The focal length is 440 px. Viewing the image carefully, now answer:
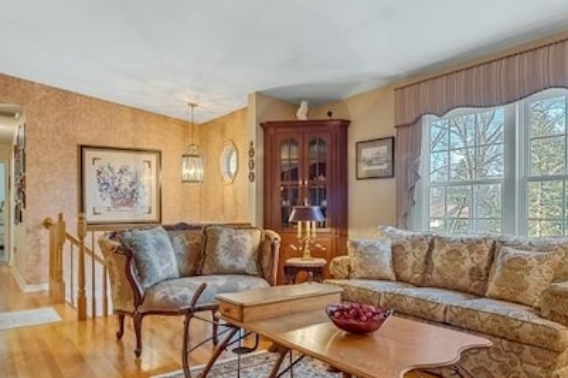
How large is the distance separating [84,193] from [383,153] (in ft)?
13.4

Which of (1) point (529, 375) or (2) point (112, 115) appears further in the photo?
(2) point (112, 115)

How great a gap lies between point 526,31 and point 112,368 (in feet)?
12.4

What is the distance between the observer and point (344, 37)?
361 cm

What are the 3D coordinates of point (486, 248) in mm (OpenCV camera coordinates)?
(1460, 434, 3104)

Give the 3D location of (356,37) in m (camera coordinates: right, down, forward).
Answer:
(0.58, -1.19, 3.60)

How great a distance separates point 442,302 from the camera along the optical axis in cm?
276

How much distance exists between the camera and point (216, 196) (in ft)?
21.4

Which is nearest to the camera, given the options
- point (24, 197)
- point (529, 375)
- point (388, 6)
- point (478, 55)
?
point (529, 375)

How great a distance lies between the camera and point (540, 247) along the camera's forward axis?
284 cm

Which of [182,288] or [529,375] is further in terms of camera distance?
[182,288]

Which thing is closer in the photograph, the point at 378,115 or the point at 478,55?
the point at 478,55

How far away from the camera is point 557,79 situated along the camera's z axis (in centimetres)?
309

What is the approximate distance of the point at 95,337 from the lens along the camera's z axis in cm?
364

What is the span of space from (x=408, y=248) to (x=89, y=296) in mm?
3833

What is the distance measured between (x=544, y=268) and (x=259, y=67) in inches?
120

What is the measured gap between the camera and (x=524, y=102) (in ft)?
11.4

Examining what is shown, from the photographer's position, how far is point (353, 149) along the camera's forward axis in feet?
15.9

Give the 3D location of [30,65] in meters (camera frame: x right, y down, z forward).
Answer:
(-2.91, -1.39, 5.23)

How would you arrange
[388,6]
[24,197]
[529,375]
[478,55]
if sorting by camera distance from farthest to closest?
1. [24,197]
2. [478,55]
3. [388,6]
4. [529,375]

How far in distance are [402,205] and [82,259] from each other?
3160 millimetres

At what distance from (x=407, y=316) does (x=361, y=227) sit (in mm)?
1839

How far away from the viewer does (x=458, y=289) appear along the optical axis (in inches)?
123
